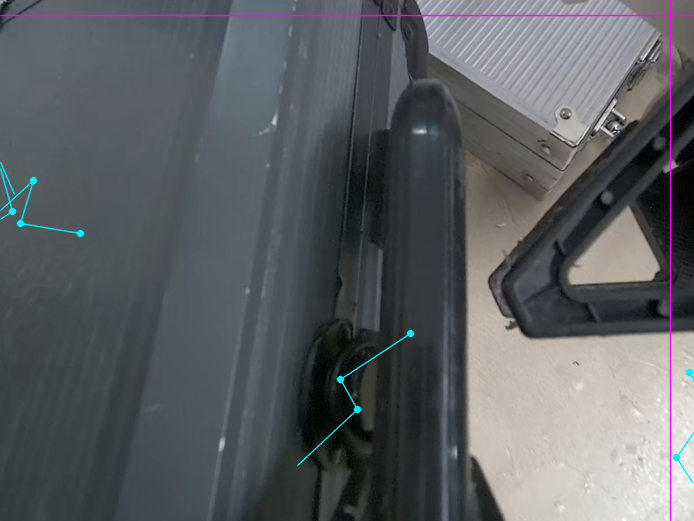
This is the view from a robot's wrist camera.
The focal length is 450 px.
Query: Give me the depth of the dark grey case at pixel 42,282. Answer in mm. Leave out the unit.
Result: 122
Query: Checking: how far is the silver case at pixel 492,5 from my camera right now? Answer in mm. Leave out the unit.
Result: 238
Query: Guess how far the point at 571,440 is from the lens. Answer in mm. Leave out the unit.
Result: 232
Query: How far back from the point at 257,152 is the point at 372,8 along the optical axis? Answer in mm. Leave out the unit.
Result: 34
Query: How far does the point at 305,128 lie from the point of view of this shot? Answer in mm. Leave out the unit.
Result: 103
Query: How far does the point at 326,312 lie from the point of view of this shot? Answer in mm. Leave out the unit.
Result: 101
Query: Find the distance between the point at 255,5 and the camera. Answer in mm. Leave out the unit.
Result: 109
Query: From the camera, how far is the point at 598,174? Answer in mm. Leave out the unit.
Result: 94
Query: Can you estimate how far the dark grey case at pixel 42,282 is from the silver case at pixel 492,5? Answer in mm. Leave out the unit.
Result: 240
